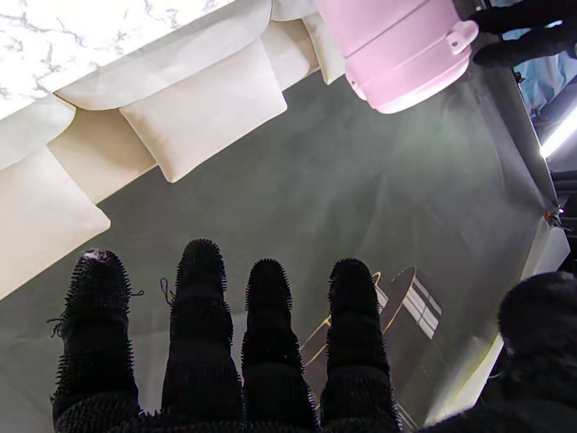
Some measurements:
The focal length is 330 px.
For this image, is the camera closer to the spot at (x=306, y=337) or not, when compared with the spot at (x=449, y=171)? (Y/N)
Y
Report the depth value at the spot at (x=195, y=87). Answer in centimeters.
About 60.0 cm
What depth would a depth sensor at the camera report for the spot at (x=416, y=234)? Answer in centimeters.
About 92.1 cm
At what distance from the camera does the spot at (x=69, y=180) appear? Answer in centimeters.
About 48.0 cm
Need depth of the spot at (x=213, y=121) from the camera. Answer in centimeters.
About 62.2 cm
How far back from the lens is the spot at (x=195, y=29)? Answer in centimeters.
About 57.6 cm
